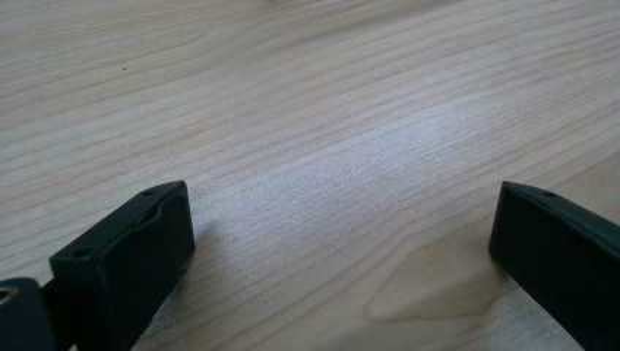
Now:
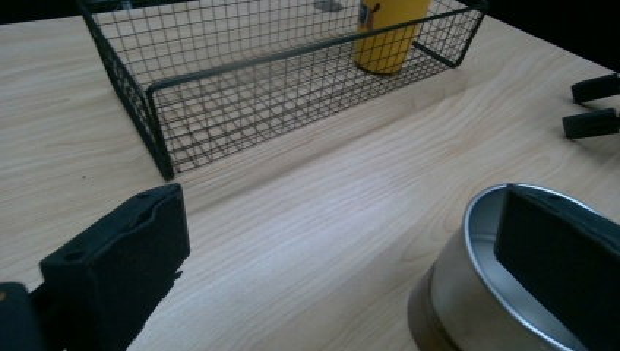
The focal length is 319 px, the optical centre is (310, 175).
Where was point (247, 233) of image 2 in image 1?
[394, 79]
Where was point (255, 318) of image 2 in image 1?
[413, 208]
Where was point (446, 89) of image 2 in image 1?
out of view
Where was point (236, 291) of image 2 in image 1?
[379, 163]
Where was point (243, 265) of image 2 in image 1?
[389, 125]
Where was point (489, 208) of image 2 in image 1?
out of view
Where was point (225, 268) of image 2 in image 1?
[361, 125]
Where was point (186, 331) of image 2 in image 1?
[299, 210]
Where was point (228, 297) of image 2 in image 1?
[367, 170]
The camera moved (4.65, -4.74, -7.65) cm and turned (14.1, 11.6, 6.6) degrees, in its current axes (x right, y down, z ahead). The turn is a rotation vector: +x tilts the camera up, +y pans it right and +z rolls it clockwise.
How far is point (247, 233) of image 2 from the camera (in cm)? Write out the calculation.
In image 1: (394, 79)
Lens distortion: small
Without the rotation = (394, 79) rotated by (-14.1, -11.6, -6.6) degrees = (319, 157)
Shift in y = 157 - 233 = -76 px
Pixels from centre = 157 - 175 = -18 px
Depth = (focal length * move down - pixels from centre * move ahead) / shift = (319 * (-4.74) - (-18) * (-7.65)) / (-76) = (-1512.06 - 137.7) / (-76) = -1649.76 / (-76) = 21.7 cm
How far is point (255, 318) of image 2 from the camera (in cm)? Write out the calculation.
In image 1: (413, 208)
Lens distortion: small
Without the rotation = (413, 208) rotated by (-14.1, -11.6, -6.6) degrees = (356, 279)
Shift in x = 356 - 255 = 101 px
Pixels from centre = 356 - 310 = 46 px
Depth = (focal length * move right - pixels from centre * move ahead) / shift = (319 * 4.65 - 46 * (-7.65)) / 101 = (1483.35 - (-351.9)) / 101 = 1835.25 / 101 = 18.2 cm
